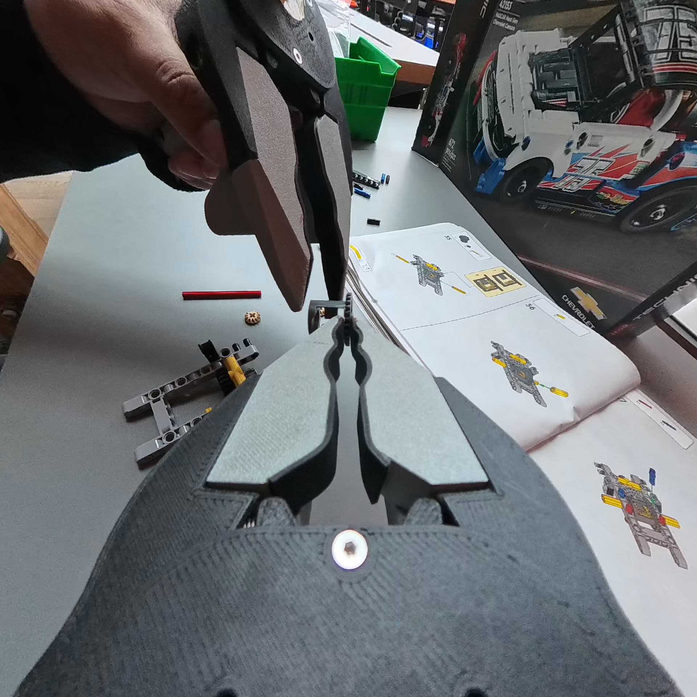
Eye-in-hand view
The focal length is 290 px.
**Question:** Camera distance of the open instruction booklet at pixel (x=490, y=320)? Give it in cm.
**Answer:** 28.1

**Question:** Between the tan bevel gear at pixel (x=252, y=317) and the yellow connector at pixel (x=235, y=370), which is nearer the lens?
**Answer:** yellow connector

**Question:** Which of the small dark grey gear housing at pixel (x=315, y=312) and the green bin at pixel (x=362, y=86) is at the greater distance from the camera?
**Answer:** green bin

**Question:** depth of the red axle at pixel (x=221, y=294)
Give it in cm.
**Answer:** 25.0

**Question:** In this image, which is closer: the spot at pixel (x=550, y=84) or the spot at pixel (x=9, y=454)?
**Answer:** spot at pixel (x=9, y=454)

